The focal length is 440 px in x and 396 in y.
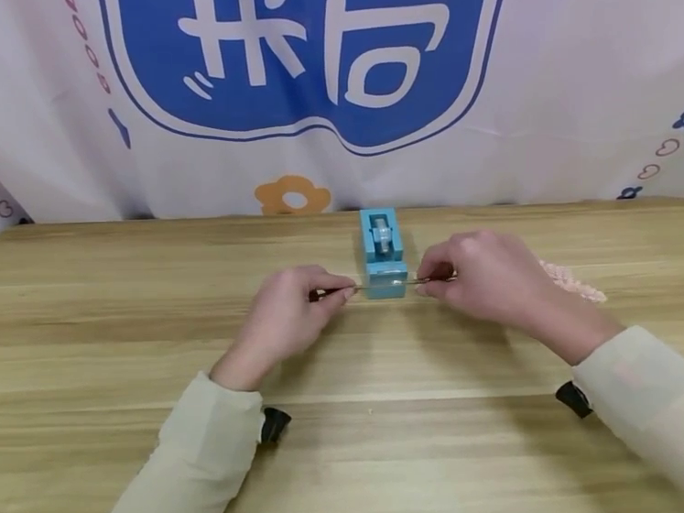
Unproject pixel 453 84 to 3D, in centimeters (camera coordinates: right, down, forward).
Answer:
(12.3, -21.2, 48.2)

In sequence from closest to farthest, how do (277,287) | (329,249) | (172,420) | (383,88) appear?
1. (172,420)
2. (277,287)
3. (383,88)
4. (329,249)

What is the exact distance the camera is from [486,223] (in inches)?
24.40

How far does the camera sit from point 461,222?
61.8cm

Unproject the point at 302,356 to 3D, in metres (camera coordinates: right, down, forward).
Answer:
(-0.043, 0.119, 0.479)

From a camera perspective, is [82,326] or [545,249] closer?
[82,326]

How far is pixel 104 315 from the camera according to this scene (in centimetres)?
51.2

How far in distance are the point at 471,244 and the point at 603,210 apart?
0.36 metres

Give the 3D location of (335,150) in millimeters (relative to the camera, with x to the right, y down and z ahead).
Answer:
(-8, -146, 542)

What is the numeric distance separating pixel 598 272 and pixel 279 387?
0.42 m

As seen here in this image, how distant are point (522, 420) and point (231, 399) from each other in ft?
0.92

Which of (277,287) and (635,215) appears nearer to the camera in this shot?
(277,287)

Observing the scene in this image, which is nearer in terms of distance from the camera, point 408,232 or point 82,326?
point 82,326

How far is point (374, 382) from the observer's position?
0.46 m

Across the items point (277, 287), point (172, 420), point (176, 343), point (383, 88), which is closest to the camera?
point (172, 420)

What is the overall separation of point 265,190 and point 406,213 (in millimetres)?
201

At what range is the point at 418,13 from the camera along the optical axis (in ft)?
1.26

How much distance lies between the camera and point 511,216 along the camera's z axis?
2.055 feet

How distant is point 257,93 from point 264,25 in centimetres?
7.3

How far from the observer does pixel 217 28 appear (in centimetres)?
39.0

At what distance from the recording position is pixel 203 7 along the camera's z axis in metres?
0.37

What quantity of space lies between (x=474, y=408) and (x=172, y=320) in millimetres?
342

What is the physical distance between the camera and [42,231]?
613mm
